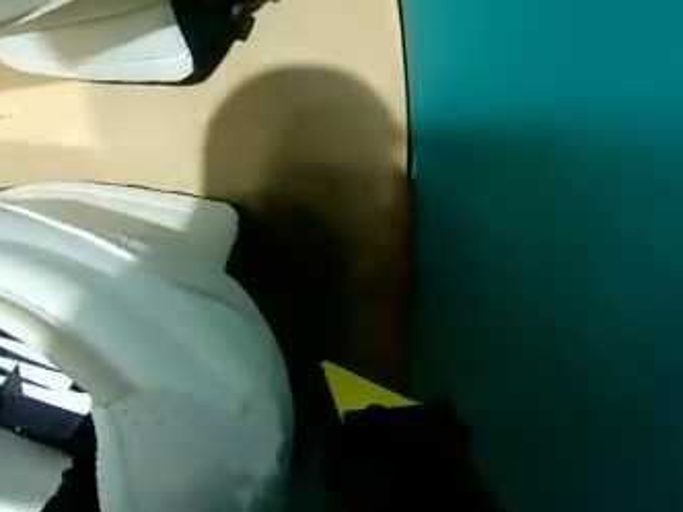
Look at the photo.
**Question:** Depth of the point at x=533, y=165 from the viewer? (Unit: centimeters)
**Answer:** Somewhere near 8.6 centimeters.

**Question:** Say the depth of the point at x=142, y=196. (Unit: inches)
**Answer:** The depth is 5.1 inches.

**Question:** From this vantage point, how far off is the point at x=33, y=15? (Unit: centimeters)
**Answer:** The camera is 7.0 centimeters from the point at x=33, y=15.

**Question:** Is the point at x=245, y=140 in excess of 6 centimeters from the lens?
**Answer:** Yes

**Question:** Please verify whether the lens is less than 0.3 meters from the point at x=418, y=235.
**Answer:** Yes

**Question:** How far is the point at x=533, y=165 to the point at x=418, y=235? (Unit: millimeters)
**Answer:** Straight line: 74 millimeters.

